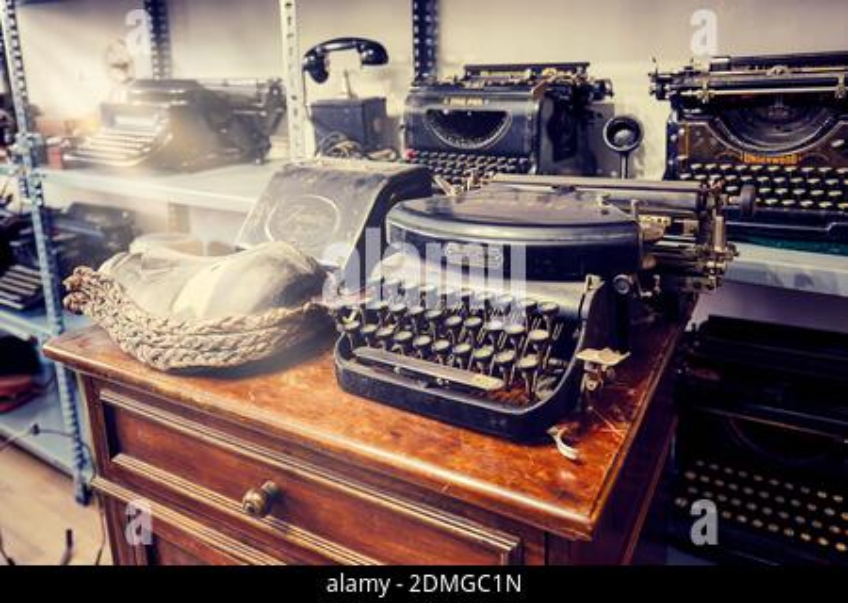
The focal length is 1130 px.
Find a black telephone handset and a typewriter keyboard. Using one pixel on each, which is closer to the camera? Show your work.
Black telephone handset: pixel (338, 46), depth ≈ 193.6 cm
Typewriter keyboard: pixel (460, 340), depth ≈ 113.2 cm
Depths: 113.2 < 193.6
Answer: typewriter keyboard
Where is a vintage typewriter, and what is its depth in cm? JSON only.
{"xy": [524, 293], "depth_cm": 112.2}
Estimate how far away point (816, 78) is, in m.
1.333
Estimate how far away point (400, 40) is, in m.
2.069
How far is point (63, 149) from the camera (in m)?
2.058
